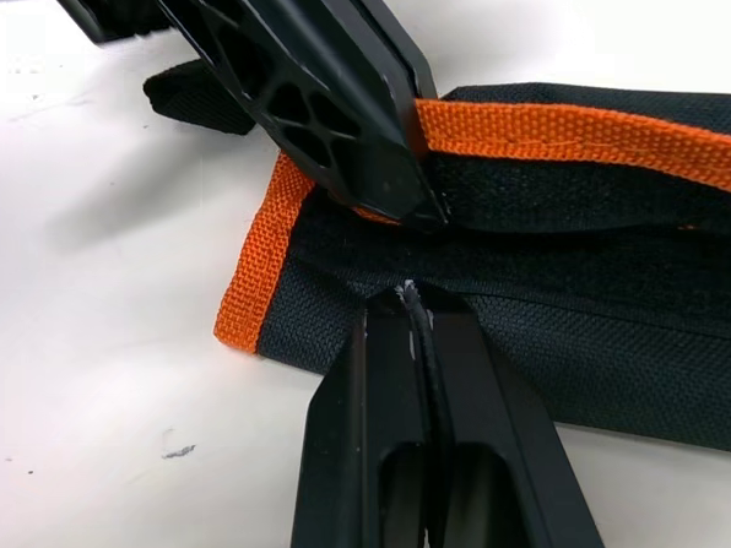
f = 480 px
depth offset pixel (x=118, y=234) relative to pixel (x=211, y=49):
3.1cm
the black fabric at (x=606, y=343) camera depth:
8.9cm
pixel (x=118, y=234) to the black fabric at (x=606, y=343) dist:
11.3cm
extra camera distance pixel (x=124, y=239) compared to pixel (x=306, y=5):
4.1cm
pixel (x=667, y=504) depth from viewpoint:
8.9cm
pixel (x=306, y=5) ↔ pixel (x=211, y=49) distance:
2.2cm
